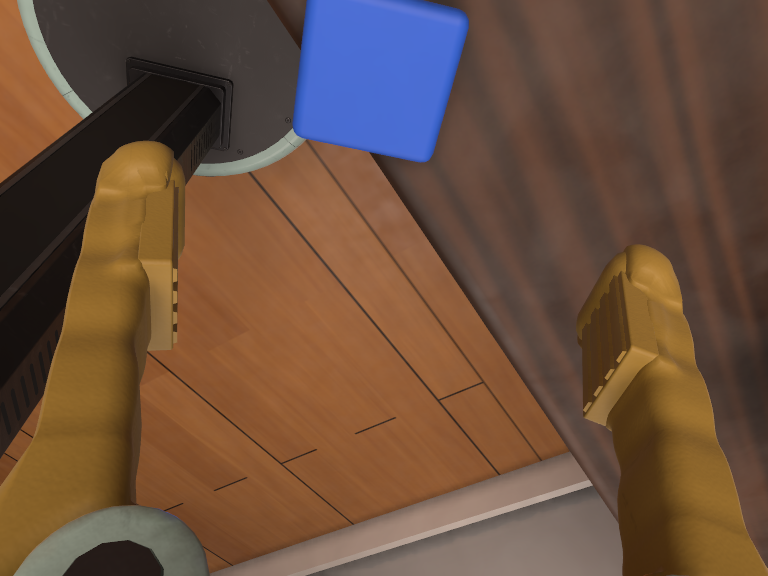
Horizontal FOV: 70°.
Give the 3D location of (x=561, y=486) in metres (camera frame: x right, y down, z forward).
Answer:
(0.482, 0.539, 1.481)

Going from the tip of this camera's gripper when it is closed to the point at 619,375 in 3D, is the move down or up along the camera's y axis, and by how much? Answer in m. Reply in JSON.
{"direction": "down", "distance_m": 0.028}

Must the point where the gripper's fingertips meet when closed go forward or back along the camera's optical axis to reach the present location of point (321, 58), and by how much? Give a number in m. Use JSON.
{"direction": "forward", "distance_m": 0.069}

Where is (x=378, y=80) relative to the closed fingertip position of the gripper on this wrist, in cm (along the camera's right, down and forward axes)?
(-0.6, -6.9, 7.4)

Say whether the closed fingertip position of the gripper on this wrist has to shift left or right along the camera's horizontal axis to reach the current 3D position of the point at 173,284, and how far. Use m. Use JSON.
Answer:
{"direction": "left", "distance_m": 0.042}

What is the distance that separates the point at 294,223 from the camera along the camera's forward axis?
3.638ft

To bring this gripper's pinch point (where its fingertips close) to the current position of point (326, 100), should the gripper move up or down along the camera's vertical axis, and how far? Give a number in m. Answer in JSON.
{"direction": "up", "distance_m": 0.063}

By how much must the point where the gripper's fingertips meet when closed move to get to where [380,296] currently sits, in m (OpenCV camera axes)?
(-0.011, 0.030, 1.083)

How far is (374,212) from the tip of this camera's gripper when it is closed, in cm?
96.7

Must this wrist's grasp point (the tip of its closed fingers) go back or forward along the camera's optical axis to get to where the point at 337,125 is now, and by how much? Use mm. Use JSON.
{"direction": "forward", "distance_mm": 84}

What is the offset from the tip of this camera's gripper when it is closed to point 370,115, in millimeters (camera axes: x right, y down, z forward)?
(-9, -58, 82)

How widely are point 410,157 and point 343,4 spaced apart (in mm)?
63

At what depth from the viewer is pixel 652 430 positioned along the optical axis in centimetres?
9.5

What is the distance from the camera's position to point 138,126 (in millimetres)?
595

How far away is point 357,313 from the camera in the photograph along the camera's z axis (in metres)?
1.248

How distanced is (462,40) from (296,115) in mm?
70

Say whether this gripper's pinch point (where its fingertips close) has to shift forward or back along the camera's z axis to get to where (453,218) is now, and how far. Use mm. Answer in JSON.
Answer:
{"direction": "forward", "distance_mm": 123}

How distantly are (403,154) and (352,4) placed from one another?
2.34 inches

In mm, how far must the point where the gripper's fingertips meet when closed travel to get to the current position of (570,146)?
137

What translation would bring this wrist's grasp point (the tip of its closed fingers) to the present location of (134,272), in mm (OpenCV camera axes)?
(-45, 8, -45)
